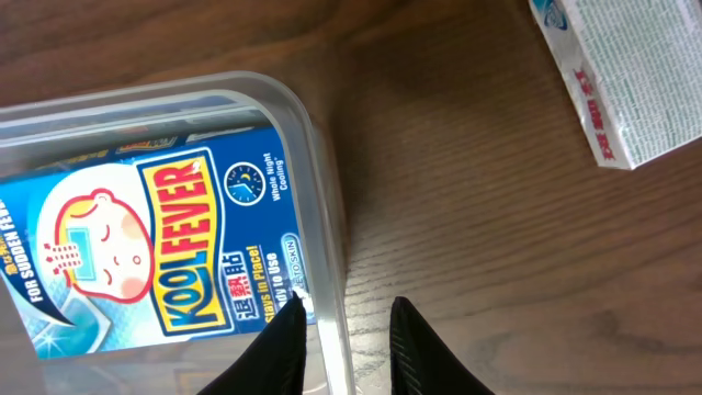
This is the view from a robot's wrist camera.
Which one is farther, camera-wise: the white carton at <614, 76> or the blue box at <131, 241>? the blue box
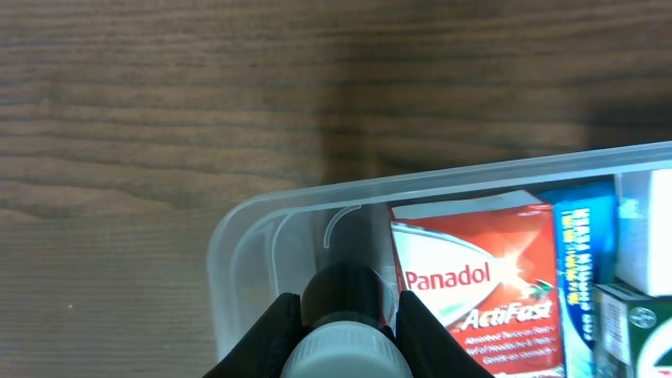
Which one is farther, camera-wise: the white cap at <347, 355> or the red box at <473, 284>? the red box
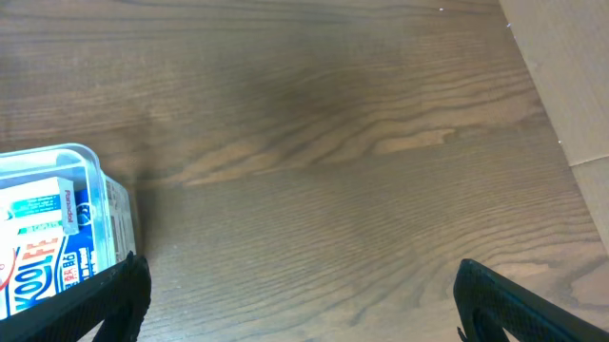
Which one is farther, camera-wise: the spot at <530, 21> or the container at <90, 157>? the spot at <530, 21>
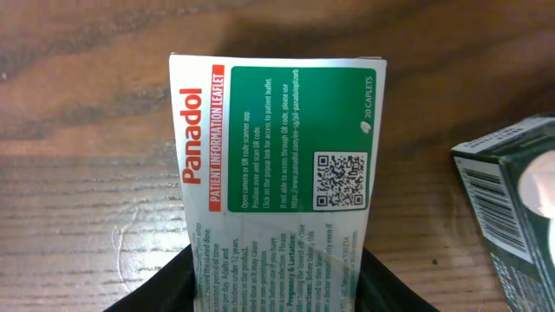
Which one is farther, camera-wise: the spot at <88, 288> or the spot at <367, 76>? the spot at <88, 288>
